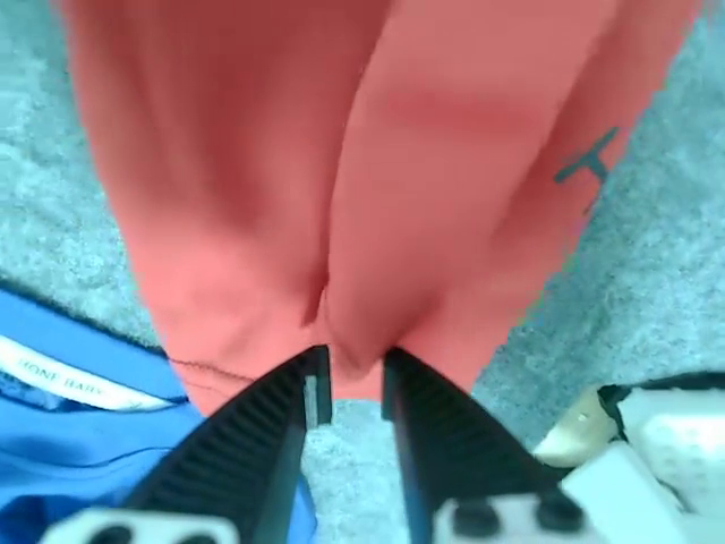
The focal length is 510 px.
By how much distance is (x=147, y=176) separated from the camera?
0.14 metres

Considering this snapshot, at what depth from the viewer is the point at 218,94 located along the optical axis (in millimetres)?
133

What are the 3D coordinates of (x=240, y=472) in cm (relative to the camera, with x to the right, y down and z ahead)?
(-2.1, 3.5, 8.9)

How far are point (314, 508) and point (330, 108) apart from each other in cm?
15.3

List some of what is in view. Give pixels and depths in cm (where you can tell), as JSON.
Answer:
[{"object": "red shirt", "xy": [374, 193]}, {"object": "blue shirt", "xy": [79, 431], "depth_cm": 17.4}]

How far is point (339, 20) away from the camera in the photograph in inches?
4.99

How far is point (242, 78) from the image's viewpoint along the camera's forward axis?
133mm

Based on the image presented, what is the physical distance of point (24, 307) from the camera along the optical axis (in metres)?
0.16

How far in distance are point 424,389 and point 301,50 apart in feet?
0.29

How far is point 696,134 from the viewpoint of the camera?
15.4 centimetres

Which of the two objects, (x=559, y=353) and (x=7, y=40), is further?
(x=559, y=353)

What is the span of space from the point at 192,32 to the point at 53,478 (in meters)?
0.15

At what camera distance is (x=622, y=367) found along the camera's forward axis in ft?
0.63

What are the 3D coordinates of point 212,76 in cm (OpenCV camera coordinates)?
(-3.8, -5.0, 13.2)

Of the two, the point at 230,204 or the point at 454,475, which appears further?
the point at 230,204

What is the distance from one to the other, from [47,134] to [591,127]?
149 millimetres

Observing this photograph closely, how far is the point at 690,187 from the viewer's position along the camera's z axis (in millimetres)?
162

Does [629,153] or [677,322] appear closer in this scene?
[629,153]
